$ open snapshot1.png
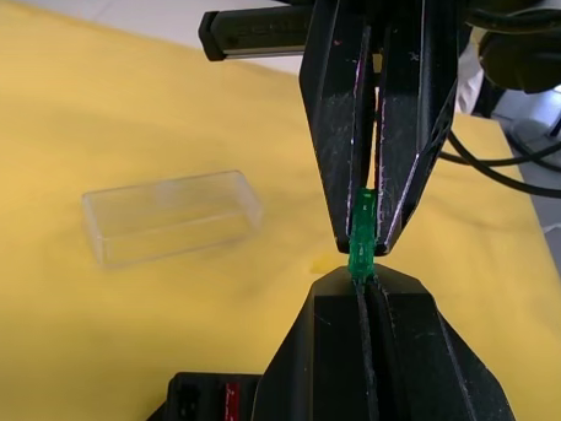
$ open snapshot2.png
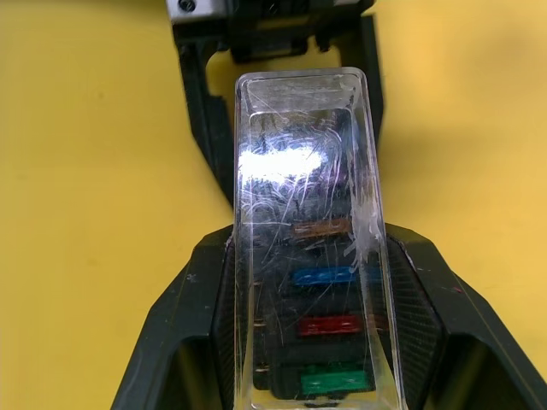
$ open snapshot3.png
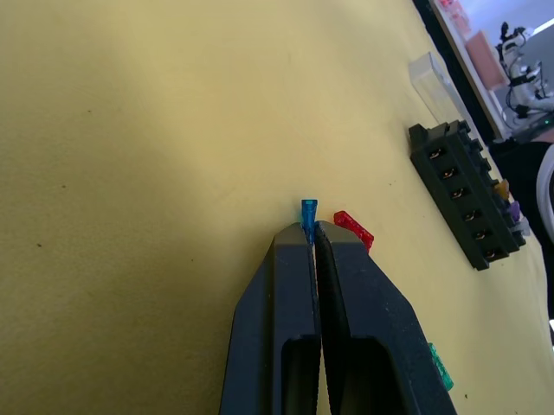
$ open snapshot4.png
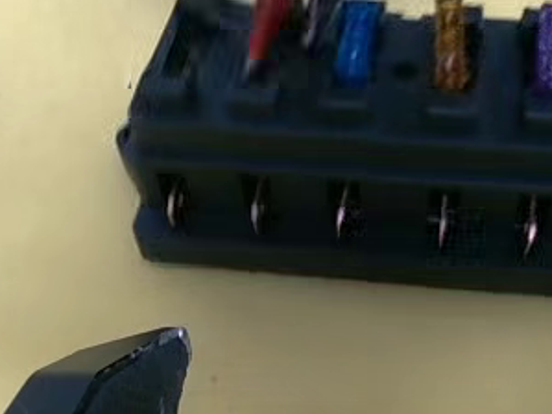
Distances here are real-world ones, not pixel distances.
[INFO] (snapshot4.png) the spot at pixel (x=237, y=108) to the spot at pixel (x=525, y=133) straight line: 47 millimeters
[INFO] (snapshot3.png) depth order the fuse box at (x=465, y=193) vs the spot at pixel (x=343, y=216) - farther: The fuse box at (x=465, y=193)
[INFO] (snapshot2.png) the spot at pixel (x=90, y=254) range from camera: 136 millimeters
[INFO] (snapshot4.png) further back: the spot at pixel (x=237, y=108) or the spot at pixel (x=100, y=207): The spot at pixel (x=100, y=207)
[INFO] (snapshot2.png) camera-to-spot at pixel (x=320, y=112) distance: 95 millimeters
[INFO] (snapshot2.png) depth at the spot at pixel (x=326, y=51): 150 millimeters
